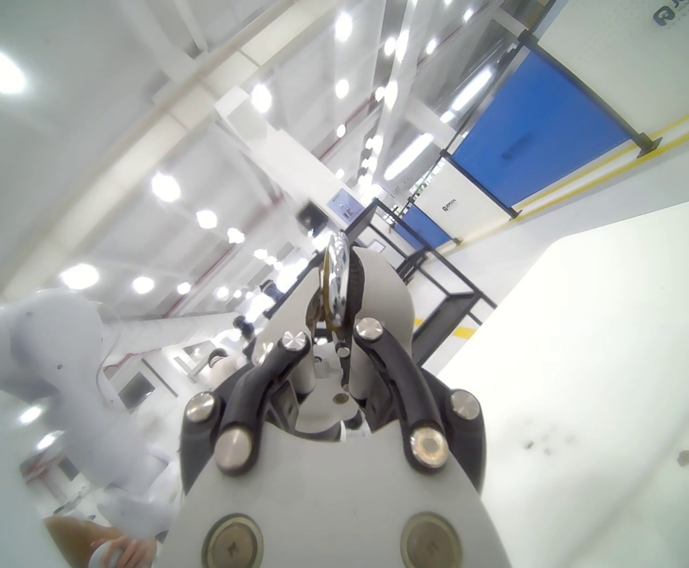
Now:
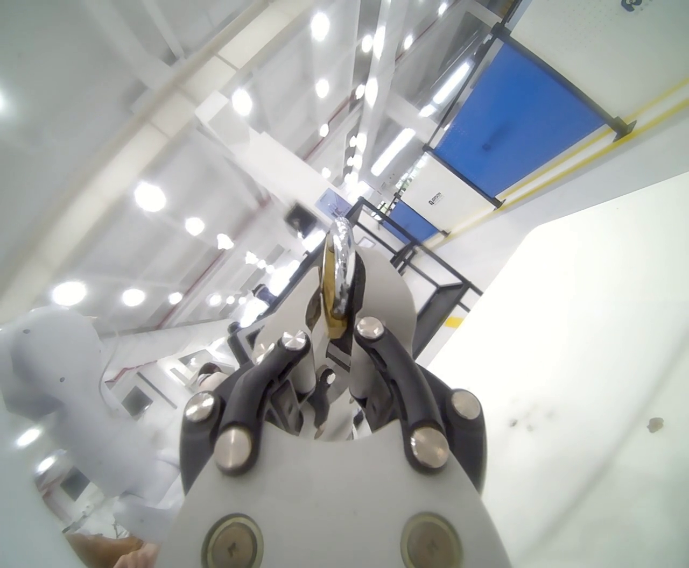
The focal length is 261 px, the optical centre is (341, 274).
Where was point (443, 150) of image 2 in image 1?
[461, 157]
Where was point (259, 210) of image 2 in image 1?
[271, 207]
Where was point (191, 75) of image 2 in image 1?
[214, 69]
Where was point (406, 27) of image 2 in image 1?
[430, 32]
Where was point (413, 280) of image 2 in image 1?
[422, 286]
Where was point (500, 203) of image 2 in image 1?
[516, 214]
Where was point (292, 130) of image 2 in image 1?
[309, 129]
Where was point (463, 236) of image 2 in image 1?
[475, 245]
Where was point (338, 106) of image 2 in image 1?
[357, 107]
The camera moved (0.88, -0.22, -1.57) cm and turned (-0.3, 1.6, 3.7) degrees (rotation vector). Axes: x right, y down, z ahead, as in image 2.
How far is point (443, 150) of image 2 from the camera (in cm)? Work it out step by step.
In image 1: (461, 157)
Lens distortion: small
Without the rotation = (461, 157) rotated by (0.3, -1.6, -3.7) degrees = (445, 150)
Shift in x = 445 − 443 = 2 px, too small to triangulate
Depth ≈ 282.1 cm
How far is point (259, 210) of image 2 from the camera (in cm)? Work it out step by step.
In image 1: (271, 207)
Lens distortion: small
Without the rotation = (271, 207) rotated by (0.3, -1.6, -3.7) degrees = (259, 210)
Shift in x = 259 − 259 = 0 px, too small to triangulate
Depth ≈ 533.7 cm
